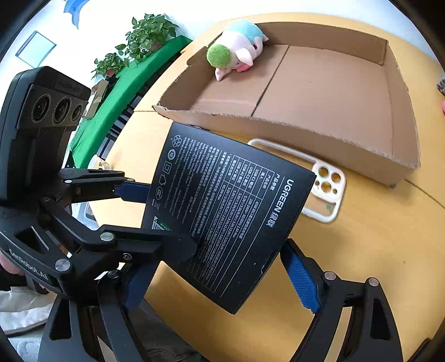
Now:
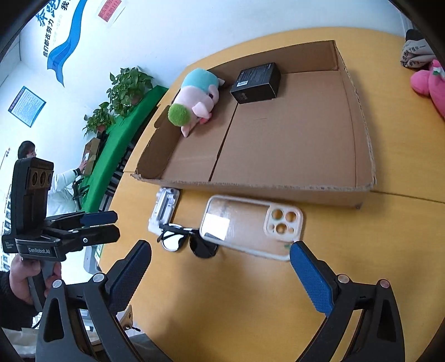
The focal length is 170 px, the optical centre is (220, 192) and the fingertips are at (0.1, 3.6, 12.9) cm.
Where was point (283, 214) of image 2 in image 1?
[329, 173]
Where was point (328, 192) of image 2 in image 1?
[379, 159]
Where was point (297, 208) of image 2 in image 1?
[342, 171]
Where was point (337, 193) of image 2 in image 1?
[386, 163]
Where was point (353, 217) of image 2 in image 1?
[387, 195]
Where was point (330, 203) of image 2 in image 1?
[371, 176]
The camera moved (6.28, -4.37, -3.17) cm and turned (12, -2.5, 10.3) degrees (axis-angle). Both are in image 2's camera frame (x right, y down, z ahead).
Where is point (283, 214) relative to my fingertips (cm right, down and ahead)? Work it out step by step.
In image 1: (329, 173)
Lens distortion: too large to triangulate
Estimated depth ≈ 22.2 cm
Right of the camera ≈ 8.7 cm
Down from the camera ≈ 3.1 cm
Offset = (right, down, depth) − fingertips = (8.7, 3.1, 22.2) − (0.1, 3.6, 12.9) = (8.6, -0.5, 9.3) cm
If I closed now, would that point be between the fingertips? no
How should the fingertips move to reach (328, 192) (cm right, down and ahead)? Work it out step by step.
In image 1: (379, 159)
Lens distortion: too large to triangulate
Estimated depth ≈ 14.2 cm
Right of the camera ≈ 10.6 cm
Down from the camera ≈ 0.1 cm
Offset = (right, down, depth) − fingertips = (10.6, 0.1, 14.2) − (0.1, 3.6, 12.9) = (10.5, -3.5, 1.3) cm
If I closed now, would that point be between the fingertips? no
